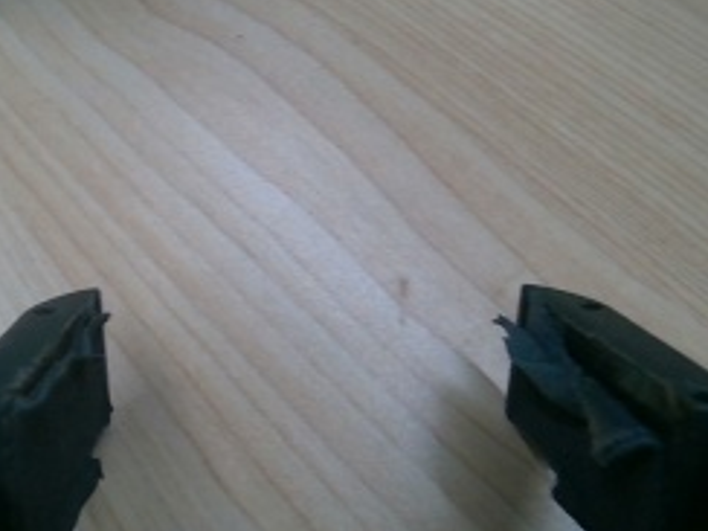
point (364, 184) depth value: 13.3 cm
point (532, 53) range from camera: 16.0 cm
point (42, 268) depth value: 11.2 cm
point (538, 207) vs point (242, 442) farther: Point (538, 207)
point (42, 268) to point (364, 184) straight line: 6.6 cm
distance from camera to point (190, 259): 11.8 cm
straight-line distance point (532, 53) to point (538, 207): 4.6 cm
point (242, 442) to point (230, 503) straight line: 1.0 cm
